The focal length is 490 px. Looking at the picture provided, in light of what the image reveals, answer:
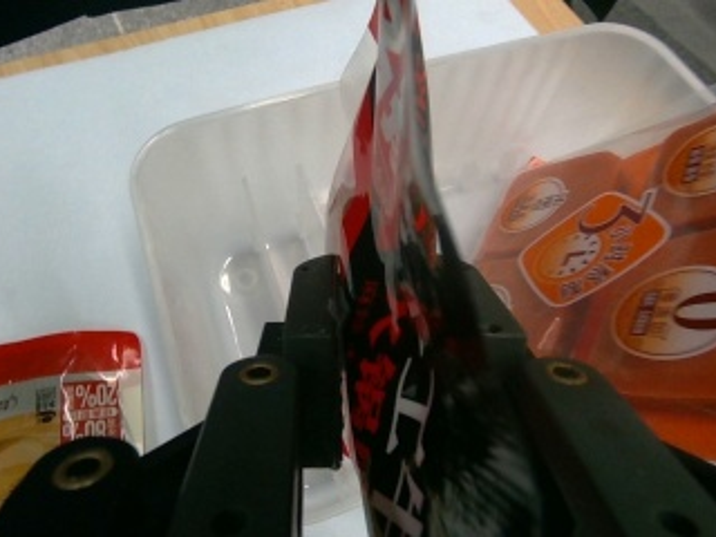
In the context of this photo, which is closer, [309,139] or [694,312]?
[694,312]

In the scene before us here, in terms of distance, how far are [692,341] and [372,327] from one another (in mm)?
101

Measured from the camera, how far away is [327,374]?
80 mm

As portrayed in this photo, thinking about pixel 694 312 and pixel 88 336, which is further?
pixel 88 336

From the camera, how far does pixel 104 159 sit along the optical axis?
278 mm

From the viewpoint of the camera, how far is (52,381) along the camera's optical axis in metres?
0.206

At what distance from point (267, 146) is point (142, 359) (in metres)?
0.119

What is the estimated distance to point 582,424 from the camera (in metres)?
0.062

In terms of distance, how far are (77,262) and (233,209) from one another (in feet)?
0.315

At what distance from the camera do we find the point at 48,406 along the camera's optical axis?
0.201 meters

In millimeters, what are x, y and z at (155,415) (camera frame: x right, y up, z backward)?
(-93, -68, -220)

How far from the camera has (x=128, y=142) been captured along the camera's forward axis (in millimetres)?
285

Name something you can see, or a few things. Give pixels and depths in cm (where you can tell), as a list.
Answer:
- orange packet [672,280]: 15.3 cm
- red-black packet [392,224]

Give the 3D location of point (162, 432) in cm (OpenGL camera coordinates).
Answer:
(-8.9, -7.5, -21.7)

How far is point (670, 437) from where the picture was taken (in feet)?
0.458

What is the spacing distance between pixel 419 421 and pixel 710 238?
0.428 ft

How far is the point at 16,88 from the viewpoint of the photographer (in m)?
0.296

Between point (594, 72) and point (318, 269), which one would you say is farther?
point (594, 72)
